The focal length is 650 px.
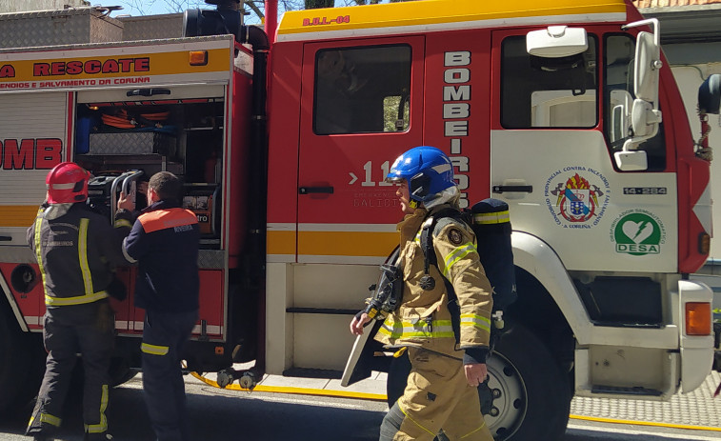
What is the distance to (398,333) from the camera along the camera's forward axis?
10.5 feet

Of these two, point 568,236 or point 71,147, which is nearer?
point 568,236

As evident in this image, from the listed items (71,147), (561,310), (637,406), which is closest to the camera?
(561,310)

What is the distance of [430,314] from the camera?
10.1 ft

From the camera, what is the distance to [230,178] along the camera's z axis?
4.44 metres

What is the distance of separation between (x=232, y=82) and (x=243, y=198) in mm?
801

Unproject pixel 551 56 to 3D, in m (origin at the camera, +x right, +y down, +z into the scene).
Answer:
(1.14, -0.98, 3.90)

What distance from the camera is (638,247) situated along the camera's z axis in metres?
3.90

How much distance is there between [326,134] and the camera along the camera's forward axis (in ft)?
14.3

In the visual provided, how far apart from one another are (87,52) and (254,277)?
204 centimetres

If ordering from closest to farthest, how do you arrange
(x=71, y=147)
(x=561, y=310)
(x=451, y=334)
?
(x=451, y=334) < (x=561, y=310) < (x=71, y=147)

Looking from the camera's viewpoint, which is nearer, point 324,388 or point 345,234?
point 345,234

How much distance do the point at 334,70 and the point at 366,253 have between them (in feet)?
4.12

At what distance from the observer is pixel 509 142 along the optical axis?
406 centimetres

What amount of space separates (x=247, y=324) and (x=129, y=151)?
154 centimetres

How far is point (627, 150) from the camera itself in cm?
380

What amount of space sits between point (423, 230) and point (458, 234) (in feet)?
0.65

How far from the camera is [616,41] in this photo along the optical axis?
3.97 metres

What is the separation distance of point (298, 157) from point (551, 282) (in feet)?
5.96

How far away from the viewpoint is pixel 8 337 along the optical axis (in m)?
4.94

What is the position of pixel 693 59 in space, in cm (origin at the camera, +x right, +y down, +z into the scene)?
(456, -220, 894)

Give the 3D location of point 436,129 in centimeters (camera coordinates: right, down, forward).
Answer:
(49, -58, 416)

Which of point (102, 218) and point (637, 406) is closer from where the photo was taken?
point (102, 218)
